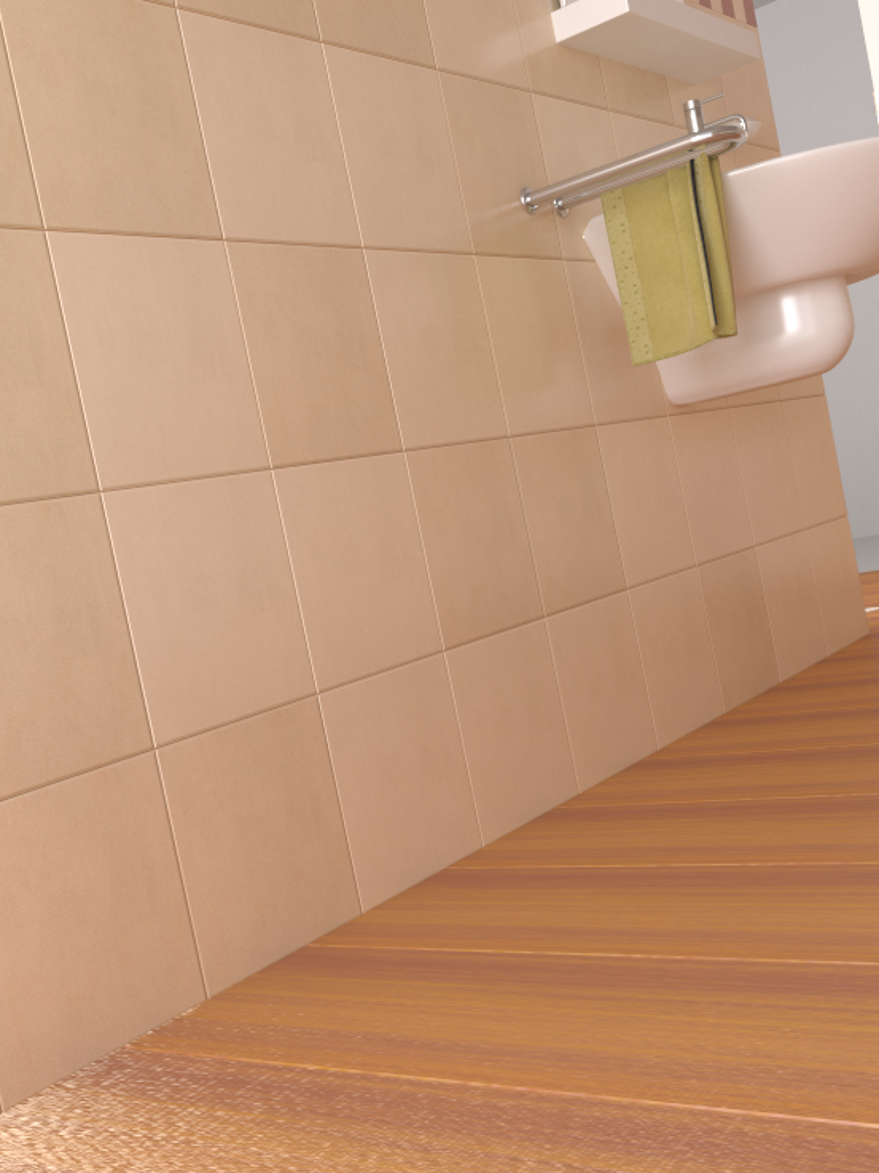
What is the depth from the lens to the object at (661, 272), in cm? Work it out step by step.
Edge pixels: (657, 175), (692, 349)
Physical size across the view ~ 27.2 cm
Size in pixels = sqrt((692 - 657)**2 + (349 - 175)**2) = 177 px
Focal length ~ 1410 px
Distance = focal length * physical size / size in pixels = 1410 * 27.2 / 177 = 216.7 cm
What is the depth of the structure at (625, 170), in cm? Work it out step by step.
Edge pixels: (526, 208), (759, 125)
Physical size across the view ~ 37.0 cm
Size in pixels = sqrt((759 - 526)**2 + (208 - 125)**2) = 247 px
Distance = focal length * physical size / size in pixels = 1410 * 37.0 / 247 = 211.2 cm
